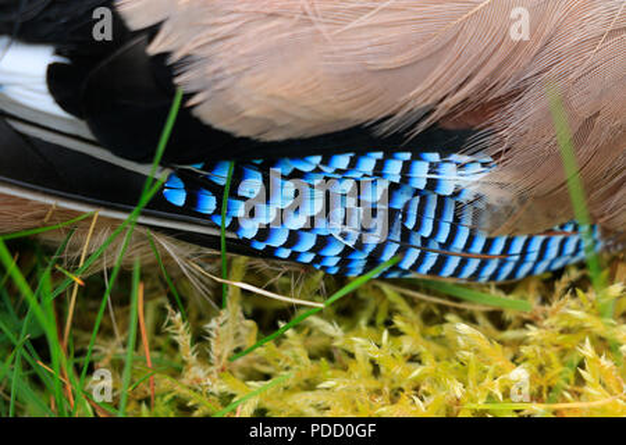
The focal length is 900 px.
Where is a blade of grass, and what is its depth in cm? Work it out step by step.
Position in the image: (130, 223)
Opposite edges: (82, 384), (180, 89)
Apparent span = √((180 - 82)² + (384 - 89)²) = 311 px
Real span ≈ 4.9 cm
Depth = focal length · real span / apparent span = 900 · 4.9 / 311 = 14.2 cm
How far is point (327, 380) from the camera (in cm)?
17.1
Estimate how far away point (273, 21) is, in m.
0.131
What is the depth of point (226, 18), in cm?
13.1
